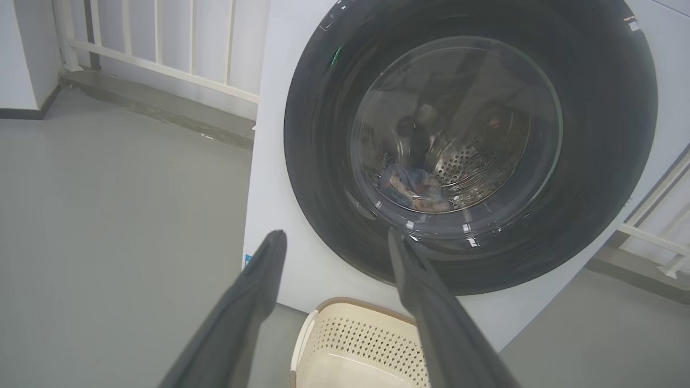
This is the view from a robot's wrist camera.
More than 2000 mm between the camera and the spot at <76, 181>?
Nope

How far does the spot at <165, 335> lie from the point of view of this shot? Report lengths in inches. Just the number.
18.4

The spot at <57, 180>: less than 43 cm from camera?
Nope

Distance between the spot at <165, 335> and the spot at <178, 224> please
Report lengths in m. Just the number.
0.333

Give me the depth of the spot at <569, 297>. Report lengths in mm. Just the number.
905

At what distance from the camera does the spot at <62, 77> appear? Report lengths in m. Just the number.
1.138

